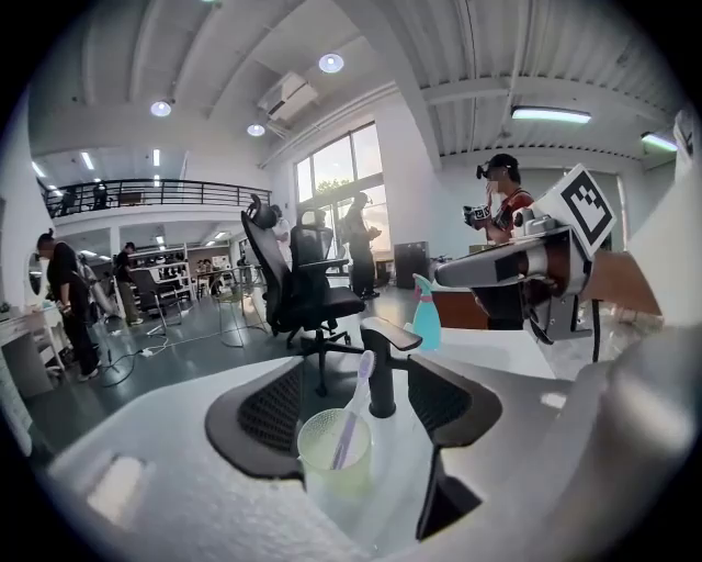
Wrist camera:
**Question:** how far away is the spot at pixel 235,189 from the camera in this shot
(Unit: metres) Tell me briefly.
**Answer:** From the viewpoint of this photo, the spot at pixel 235,189 is 4.336 metres away.

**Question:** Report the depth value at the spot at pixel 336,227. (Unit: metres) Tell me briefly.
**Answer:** The spot at pixel 336,227 sits 4.737 metres from the camera.

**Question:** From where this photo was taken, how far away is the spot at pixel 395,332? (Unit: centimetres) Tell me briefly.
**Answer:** Relative to the camera, the spot at pixel 395,332 sits at a depth of 18.4 centimetres.

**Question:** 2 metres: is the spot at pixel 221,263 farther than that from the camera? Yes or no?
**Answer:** Yes

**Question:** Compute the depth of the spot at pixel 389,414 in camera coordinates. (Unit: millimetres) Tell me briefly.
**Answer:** The distance between the lens and the spot at pixel 389,414 is 234 millimetres.

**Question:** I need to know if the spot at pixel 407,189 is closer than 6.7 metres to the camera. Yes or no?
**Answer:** Yes

